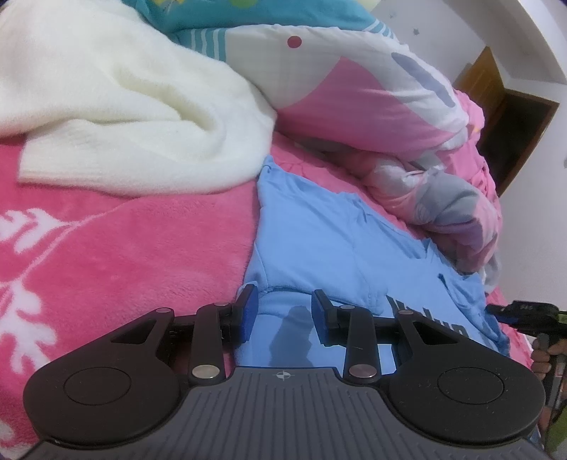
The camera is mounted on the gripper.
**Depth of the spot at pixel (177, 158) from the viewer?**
19.6 centimetres from the camera.

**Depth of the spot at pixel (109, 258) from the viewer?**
10.8 centimetres from the camera.

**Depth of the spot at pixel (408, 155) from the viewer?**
45.8 centimetres from the camera.

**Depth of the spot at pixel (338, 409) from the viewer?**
4.8 centimetres from the camera.

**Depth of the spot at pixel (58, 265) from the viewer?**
8.6 centimetres from the camera.

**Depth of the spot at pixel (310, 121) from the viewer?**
41.9 centimetres from the camera.

